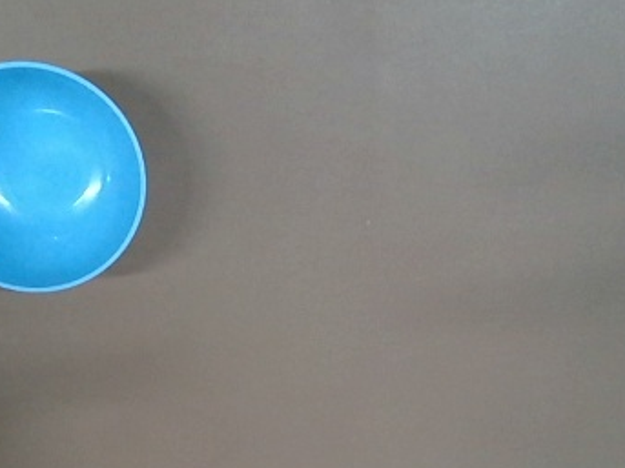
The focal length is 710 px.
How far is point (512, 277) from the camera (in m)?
0.51
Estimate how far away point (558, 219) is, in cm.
50.2
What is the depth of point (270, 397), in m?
0.52
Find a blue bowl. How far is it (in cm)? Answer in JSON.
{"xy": [28, 179], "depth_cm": 45.5}
